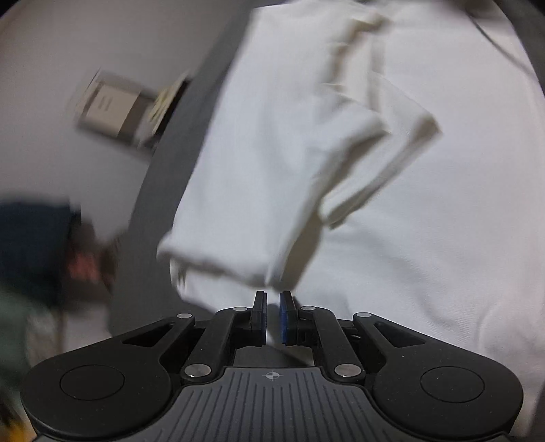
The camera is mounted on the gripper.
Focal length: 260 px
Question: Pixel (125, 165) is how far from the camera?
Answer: 143.5 cm

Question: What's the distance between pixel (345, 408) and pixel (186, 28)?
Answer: 224.5 cm

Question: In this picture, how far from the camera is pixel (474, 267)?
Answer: 10.5 cm

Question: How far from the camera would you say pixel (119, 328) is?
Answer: 46.6 cm

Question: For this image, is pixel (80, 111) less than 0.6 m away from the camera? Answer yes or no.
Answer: no

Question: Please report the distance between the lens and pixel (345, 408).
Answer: 4.7 cm

